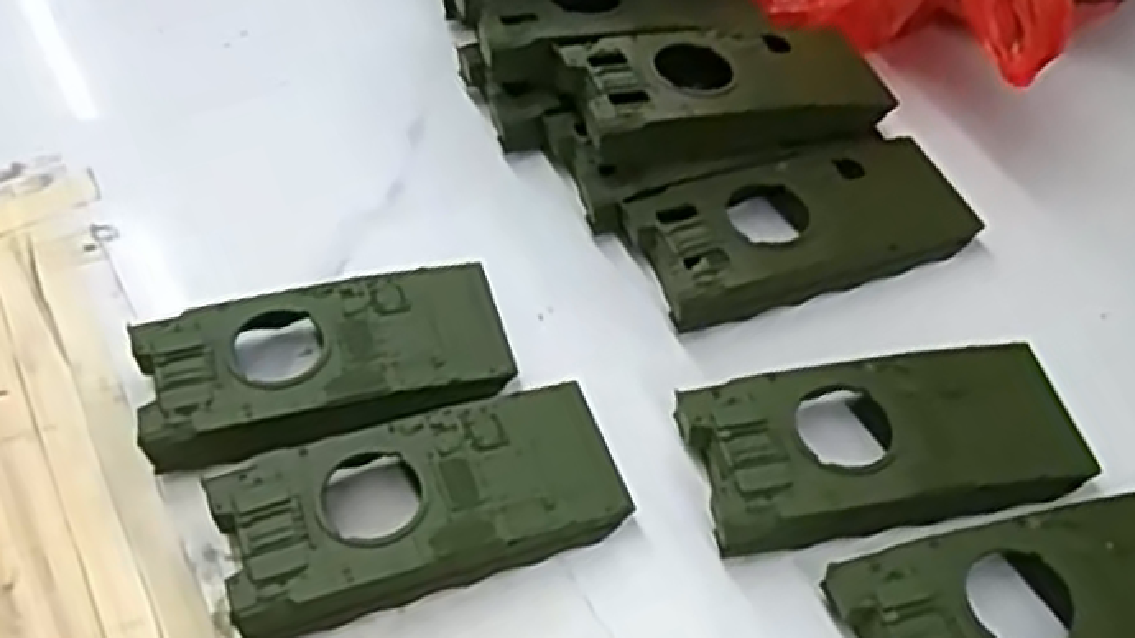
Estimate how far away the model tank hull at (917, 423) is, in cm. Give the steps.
Opposite edges: (706, 475), (1065, 407)
Physical size ≈ 9.9 cm
Size in pixels = sqrt((1065 - 706)^2 + (475 - 407)^2) = 365 px
Focal length ≈ 1180 px
Distance from the camera = focal length * physical size / size in pixels = 1180 * 9.9 / 365 = 32.0 cm
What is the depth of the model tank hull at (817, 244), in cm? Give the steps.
Opposite edges: (651, 269), (949, 183)
Physical size ≈ 9.8 cm
Size in pixels = sqrt((949 - 651)^2 + (269 - 183)^2) = 310 px
Distance from the camera = focal length * physical size / size in pixels = 1180 * 9.8 / 310 = 37.3 cm
